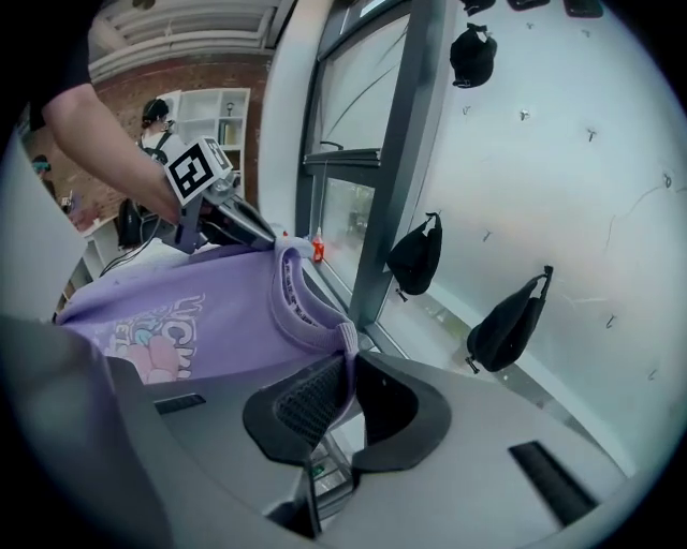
Operator: Distance of the point at (212, 222) from the lens?
Robot: 18.1 cm.
Operator: Quick one: depth of the point at (381, 179)?
Robot: 42.1 cm.
Operator: Taking depth into account, what's the distance between the point at (308, 150) and the point at (212, 222)?
Robot: 104.5 cm.
Operator: Please give distance of the point at (363, 315) from the point at (381, 179).
Robot: 53.0 cm.
